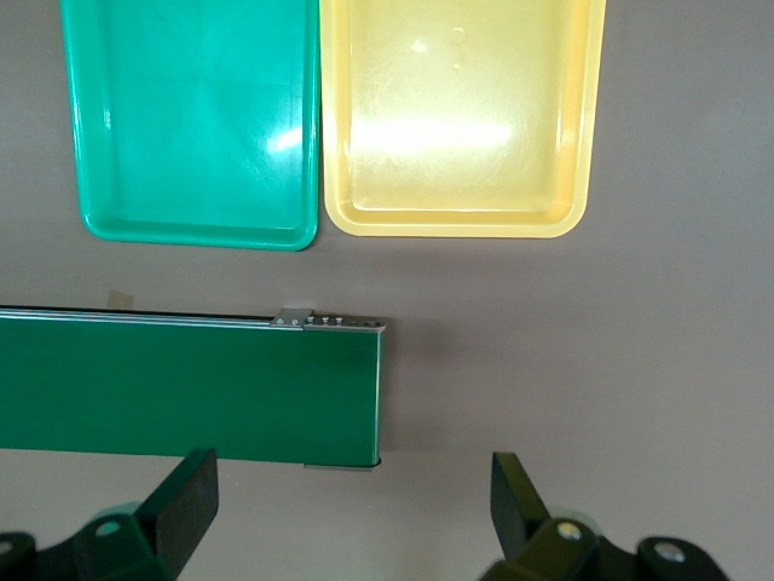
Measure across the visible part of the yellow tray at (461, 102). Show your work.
Physical span ≈ 26.3 cm
Edges: (323, 118), (593, 118)
Span in the image = 593 - 323 = 270 px
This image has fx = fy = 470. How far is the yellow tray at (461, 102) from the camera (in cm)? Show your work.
Distance from the camera = focal length * physical span / span in the image = 470 * 26.3 / 270 = 45.8 cm
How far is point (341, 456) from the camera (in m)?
0.50
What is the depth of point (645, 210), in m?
0.49
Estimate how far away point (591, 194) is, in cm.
49.0
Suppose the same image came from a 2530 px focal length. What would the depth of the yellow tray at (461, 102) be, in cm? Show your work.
Distance from the camera = focal length * physical span / span in the image = 2530 * 26.3 / 270 = 246.4 cm
